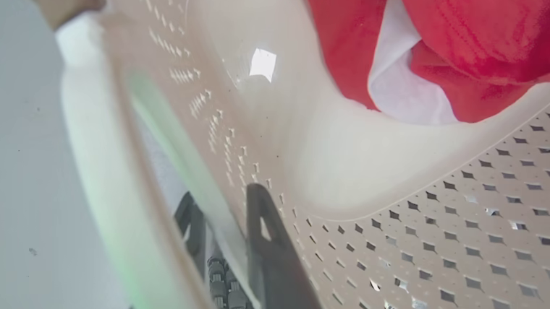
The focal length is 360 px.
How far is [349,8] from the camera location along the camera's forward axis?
0.226 metres

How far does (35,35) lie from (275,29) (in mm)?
367

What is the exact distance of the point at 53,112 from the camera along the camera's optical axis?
1.495 ft

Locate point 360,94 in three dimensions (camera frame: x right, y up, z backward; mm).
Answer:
(56, 40, -248)

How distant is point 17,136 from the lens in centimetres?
45.9

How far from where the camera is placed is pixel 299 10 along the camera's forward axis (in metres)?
0.241

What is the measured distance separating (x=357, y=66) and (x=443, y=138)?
89mm

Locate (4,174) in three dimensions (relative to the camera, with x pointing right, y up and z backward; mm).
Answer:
(-390, -28, -470)

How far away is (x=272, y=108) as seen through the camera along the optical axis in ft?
0.838

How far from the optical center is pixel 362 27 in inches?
8.96

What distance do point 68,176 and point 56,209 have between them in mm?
59

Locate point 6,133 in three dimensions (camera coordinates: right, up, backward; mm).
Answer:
(-373, 31, -455)

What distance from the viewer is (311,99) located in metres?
0.260

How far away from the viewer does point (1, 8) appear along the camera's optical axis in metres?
0.417

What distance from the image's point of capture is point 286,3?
23.9 cm

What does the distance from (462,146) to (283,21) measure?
157 millimetres
